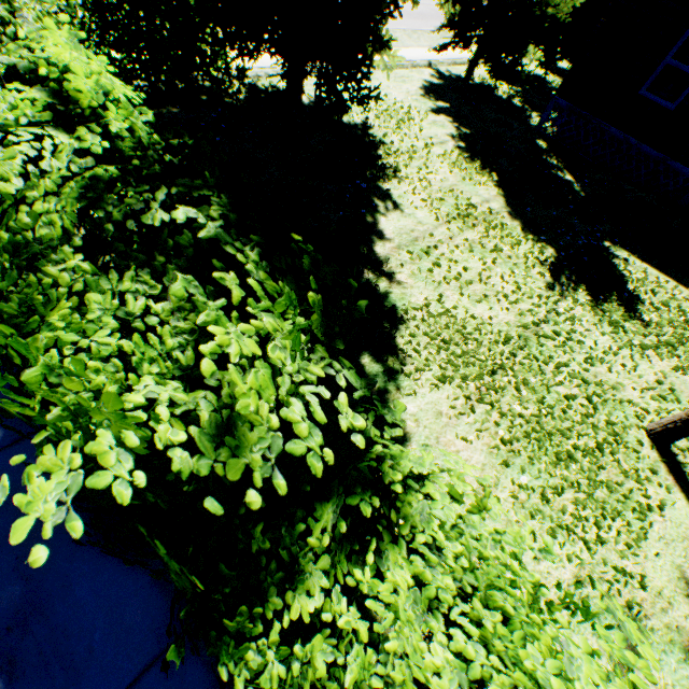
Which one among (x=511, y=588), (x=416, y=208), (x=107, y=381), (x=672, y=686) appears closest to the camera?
(x=107, y=381)

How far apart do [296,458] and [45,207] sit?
1985mm

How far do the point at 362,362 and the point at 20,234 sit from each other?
3.53m

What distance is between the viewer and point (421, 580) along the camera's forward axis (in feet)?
7.75

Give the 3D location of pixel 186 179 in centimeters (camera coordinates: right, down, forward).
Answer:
(-94, -98, 204)

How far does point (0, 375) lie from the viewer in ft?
5.89

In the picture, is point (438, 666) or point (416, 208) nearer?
point (438, 666)

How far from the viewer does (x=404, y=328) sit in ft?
17.0

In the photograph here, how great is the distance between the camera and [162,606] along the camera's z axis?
2.72 meters

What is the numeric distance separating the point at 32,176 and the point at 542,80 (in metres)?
22.0

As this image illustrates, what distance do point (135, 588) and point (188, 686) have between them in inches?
31.6

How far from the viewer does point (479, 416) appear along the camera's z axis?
15.0 ft

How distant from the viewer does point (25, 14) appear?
2.78m

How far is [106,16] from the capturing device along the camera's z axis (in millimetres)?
5508

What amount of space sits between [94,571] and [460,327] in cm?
514

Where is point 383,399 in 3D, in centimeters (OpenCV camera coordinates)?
(50, 71, 439)

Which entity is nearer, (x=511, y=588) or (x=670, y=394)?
(x=511, y=588)

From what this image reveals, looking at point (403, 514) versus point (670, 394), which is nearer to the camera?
point (403, 514)

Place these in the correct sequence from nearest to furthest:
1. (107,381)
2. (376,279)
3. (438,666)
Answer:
(107,381) < (438,666) < (376,279)

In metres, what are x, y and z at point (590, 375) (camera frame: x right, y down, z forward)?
(3.95, 0.49, 5.53)

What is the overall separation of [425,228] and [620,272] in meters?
4.62

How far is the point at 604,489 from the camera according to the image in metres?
4.38

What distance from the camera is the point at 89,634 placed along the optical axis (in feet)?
8.36
